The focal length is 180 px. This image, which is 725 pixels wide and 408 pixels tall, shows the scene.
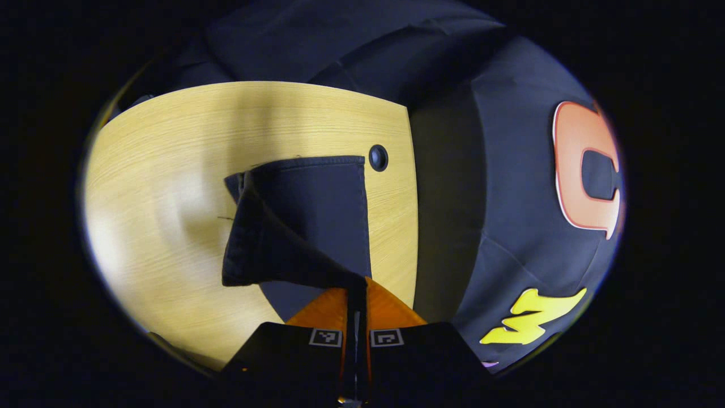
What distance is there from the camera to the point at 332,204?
27.3 cm

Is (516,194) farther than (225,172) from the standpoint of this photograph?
Yes

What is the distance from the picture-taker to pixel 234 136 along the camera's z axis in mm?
160

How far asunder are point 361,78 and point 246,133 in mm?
280

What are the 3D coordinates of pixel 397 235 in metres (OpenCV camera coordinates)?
(0.089, 0.076, 0.432)

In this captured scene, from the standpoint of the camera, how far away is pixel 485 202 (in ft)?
0.994

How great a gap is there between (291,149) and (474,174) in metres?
0.338

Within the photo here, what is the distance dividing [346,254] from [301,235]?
10.0 cm

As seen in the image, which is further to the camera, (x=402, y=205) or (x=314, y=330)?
(x=402, y=205)

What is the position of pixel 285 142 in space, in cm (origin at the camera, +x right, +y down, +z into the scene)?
(-10.1, -9.9, 21.2)

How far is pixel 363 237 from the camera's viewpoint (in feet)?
1.096

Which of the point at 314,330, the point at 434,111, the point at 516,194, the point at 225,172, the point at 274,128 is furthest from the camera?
the point at 434,111

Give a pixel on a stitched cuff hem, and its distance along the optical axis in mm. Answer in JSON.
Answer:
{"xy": [308, 162], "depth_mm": 234}

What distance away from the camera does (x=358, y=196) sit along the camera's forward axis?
12.17 inches

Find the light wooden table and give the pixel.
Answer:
[158,170]

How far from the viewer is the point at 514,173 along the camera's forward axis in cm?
24.4

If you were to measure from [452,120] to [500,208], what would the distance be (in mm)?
233

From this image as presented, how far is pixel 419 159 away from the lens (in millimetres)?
440

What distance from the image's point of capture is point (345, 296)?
10.8cm
